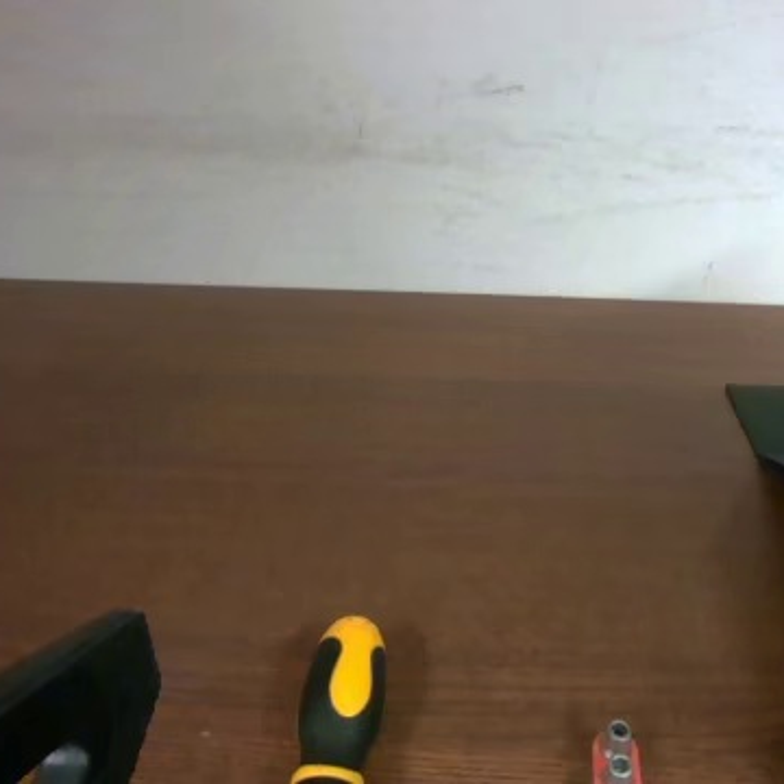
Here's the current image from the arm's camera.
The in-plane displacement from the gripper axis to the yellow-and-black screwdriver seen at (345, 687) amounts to 52 millimetres left and 130 millimetres down.
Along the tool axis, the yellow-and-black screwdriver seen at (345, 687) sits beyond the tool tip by 107 millimetres.
